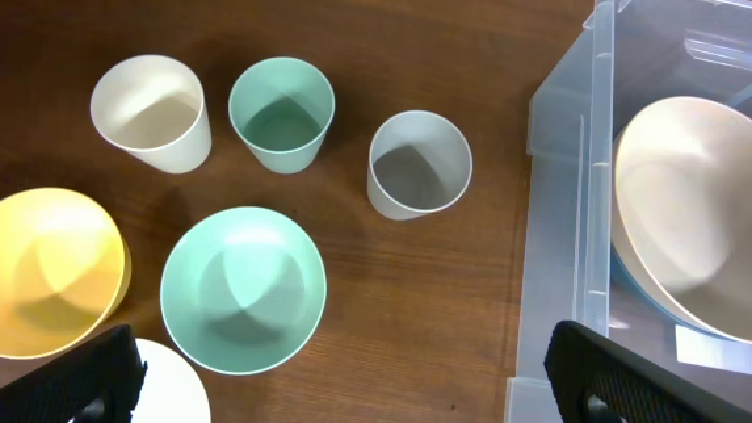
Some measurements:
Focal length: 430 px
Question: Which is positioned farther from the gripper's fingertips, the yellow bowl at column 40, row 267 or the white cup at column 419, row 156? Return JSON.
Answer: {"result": "yellow bowl"}

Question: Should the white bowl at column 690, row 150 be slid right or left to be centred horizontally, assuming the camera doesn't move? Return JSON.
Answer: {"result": "left"}

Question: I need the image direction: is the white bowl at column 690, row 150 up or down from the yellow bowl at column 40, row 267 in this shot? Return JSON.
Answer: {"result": "up"}

